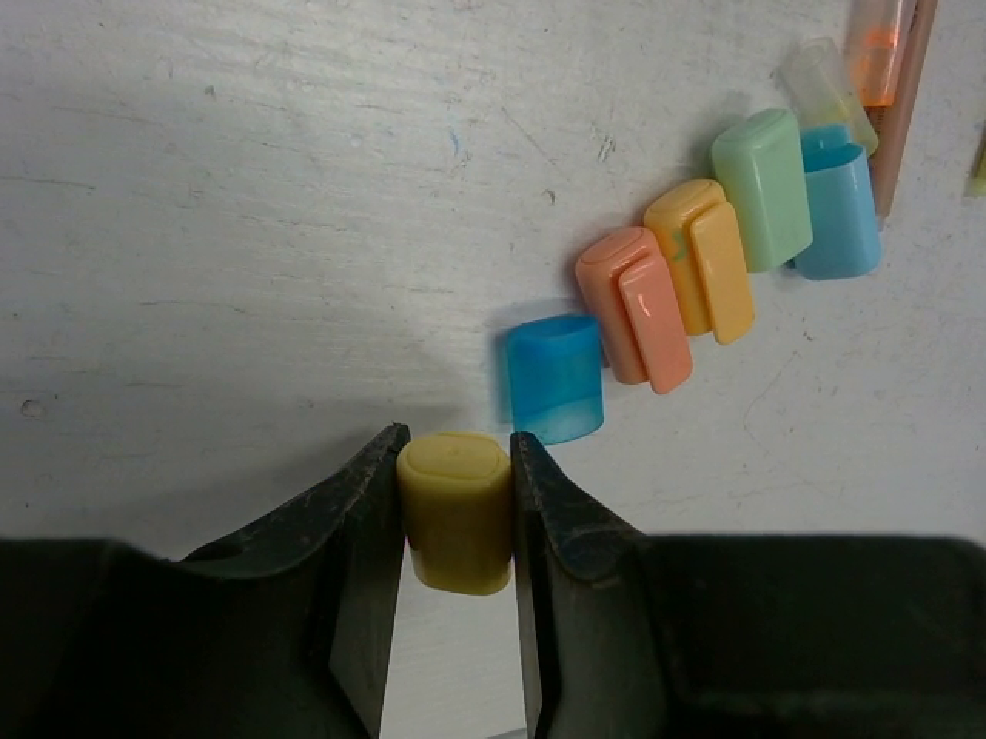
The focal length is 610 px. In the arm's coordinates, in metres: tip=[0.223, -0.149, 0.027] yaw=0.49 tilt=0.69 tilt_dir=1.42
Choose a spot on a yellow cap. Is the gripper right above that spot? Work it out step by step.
Yellow cap: at (453, 476)
Where the gripper would land: (435, 419)
Offset right in the image: about -0.011 m, after correcting for the viewing angle (in raw pixels, the point is right of the landing spot)
Offset up in the image: about 0.005 m, after correcting for the viewing angle (in raw pixels, the point is below the landing spot)
Image right, in the arm's axes = (cos(yaw), sin(yaw)) = (cos(0.49), sin(0.49)) = (0.882, 0.471)
Image up, in the arm's axes = (-sin(yaw), cos(yaw)) = (-0.471, 0.882)
Move = offset right * image right + offset up * image up = -0.011 * (0.882, 0.471) + 0.005 * (-0.471, 0.882) = (-0.012, -0.001) m
Goal = tip + move = (0.223, -0.149) + (-0.012, -0.001) = (0.211, -0.150) m
Length of the move = sqrt((-0.012)^2 + (-0.001)^2) = 0.012 m
Lined up (within 0.02 m)? 0.012 < 0.02, so yes
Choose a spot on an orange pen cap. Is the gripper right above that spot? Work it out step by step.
Orange pen cap: at (621, 273)
Where the gripper would land: (435, 419)
Offset right in the image: about 0.044 m
Offset up in the image: about 0.039 m
Image right, in the arm's axes = (cos(yaw), sin(yaw)) = (cos(0.49), sin(0.49)) = (0.882, 0.471)
Image up, in the arm's axes = (-sin(yaw), cos(yaw)) = (-0.471, 0.882)
Move = offset right * image right + offset up * image up = 0.044 * (0.882, 0.471) + 0.039 * (-0.471, 0.882) = (0.020, 0.055) m
Goal = tip + move = (0.223, -0.149) + (0.020, 0.055) = (0.243, -0.094) m
Length of the move = sqrt(0.020^2 + 0.055^2) = 0.059 m
Lined up (within 0.02 m)? 0.059 >= 0.02, so no
